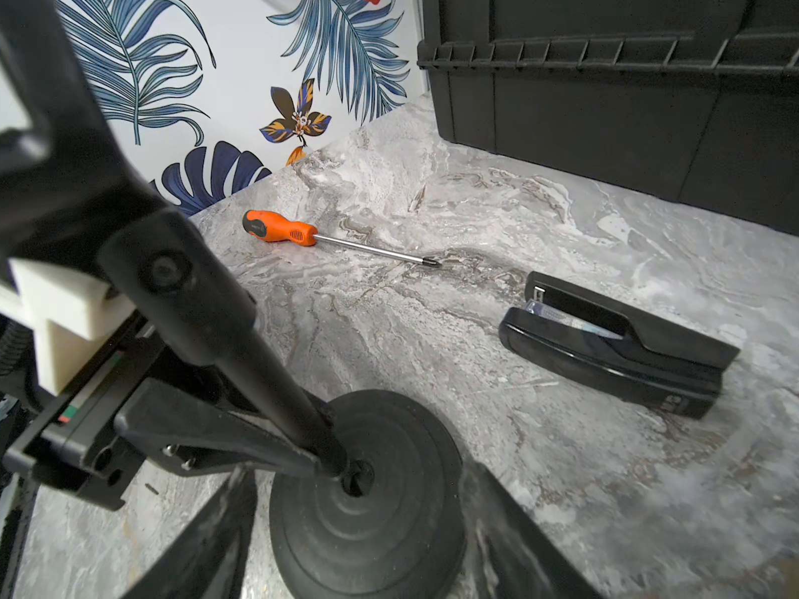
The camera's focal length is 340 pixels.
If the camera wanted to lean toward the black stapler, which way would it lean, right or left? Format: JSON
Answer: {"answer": "right"}
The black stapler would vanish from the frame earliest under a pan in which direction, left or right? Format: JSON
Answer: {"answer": "left"}
